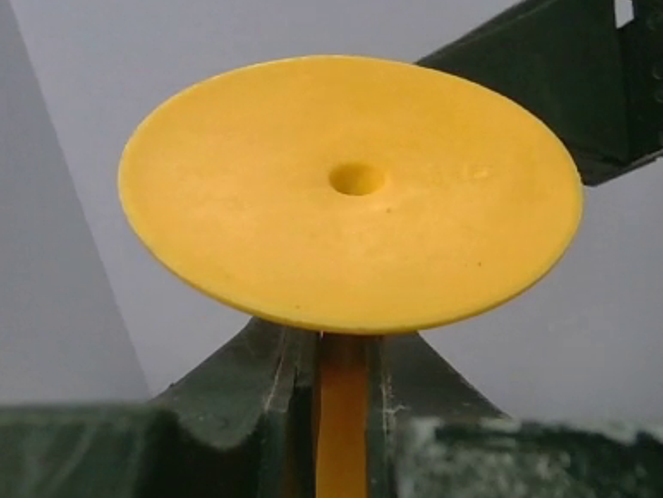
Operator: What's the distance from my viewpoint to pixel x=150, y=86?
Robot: Approx. 74.1 cm
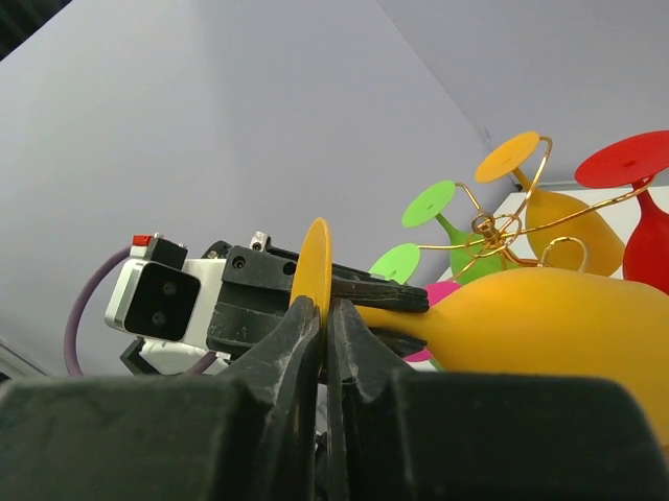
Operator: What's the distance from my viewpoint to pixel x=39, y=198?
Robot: Approx. 73.0 cm
